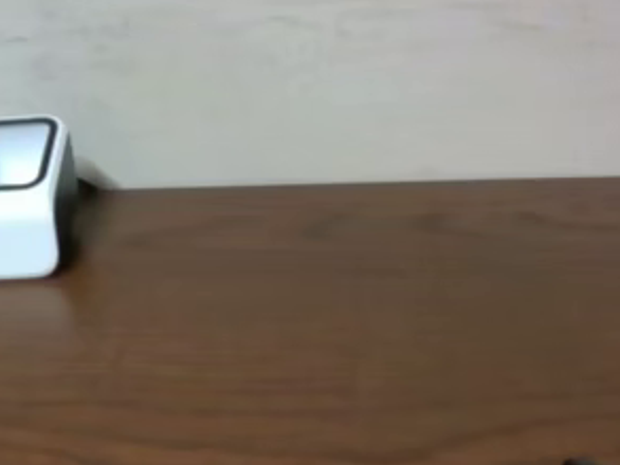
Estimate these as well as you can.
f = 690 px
[INFO] how much farther point (185, 3) is than point (189, 415) (mm): 198
[INFO] distance camera to point (428, 144) (mm): 602
[INFO] farther from viewpoint point (62, 144) vs point (322, 70): point (322, 70)
[INFO] measured depth of point (400, 39) (mm): 563
[INFO] distance from camera to point (7, 307) (mm): 437
